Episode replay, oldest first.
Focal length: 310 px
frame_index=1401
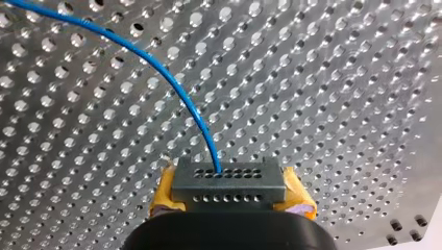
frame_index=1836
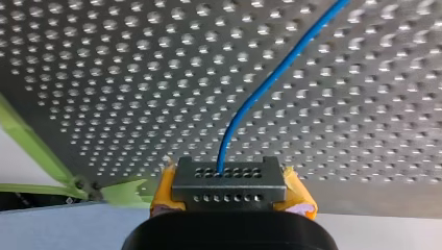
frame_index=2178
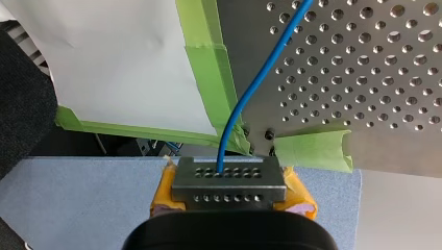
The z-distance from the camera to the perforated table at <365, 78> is 10.7 inches.
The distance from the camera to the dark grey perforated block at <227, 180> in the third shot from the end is 4.5 inches.
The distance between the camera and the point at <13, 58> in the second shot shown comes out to 11.8 inches.
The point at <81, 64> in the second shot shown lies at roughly 11.4 inches from the camera.
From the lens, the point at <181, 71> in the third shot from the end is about 9.2 inches away.
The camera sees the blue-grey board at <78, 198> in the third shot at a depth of 20.3 inches.
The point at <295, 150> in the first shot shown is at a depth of 11.5 inches.
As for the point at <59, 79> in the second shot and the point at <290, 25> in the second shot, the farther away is the point at <59, 79> in the second shot.
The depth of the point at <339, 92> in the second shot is 9.8 inches.
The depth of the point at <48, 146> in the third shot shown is 27.4 inches.
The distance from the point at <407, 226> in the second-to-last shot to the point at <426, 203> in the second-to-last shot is 2.5 inches.
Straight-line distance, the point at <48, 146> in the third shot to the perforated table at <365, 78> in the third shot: 26.2 inches.
